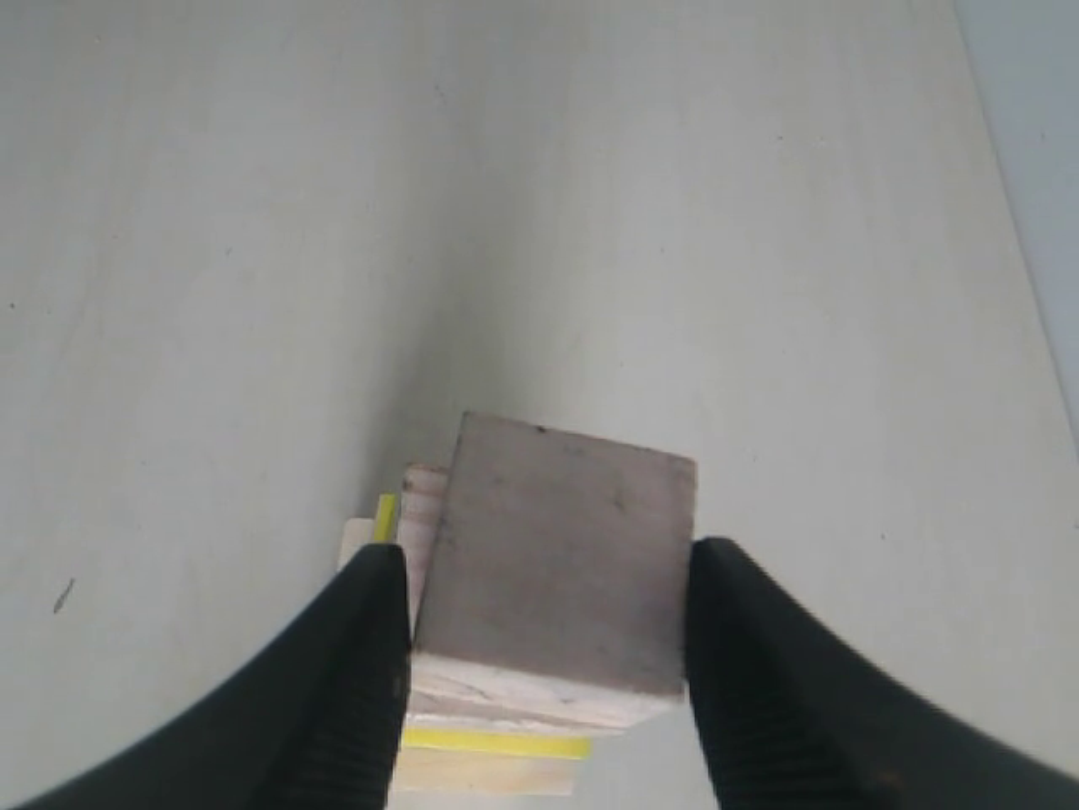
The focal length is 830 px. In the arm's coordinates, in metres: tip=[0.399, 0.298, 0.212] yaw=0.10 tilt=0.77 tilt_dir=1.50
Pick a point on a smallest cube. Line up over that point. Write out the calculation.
Smallest cube: pixel (557, 540)
Spot straight below the gripper: (547, 605)
Gap right in the picture ~ 0.001 m
Gap up in the picture ~ 0.008 m
Picture right, in the arm's axes = (cos(yaw), sin(yaw)) = (cos(0.10), sin(0.10)) = (0.995, 0.100)
Picture up, in the arm's axes = (-sin(yaw), cos(yaw)) = (-0.100, 0.995)
Move = gap right * picture right + gap up * picture up = 0.001 * (0.995, 0.100) + 0.008 * (-0.100, 0.995) = (0.000, 0.008) m
Goal = tip + move = (0.399, 0.298) + (0.000, 0.008) = (0.399, 0.306) m
Length of the move = sqrt(0.000**2 + 0.008**2) = 0.008 m
Lined up already (within 0.02 m)? 0.008 < 0.02, so yes
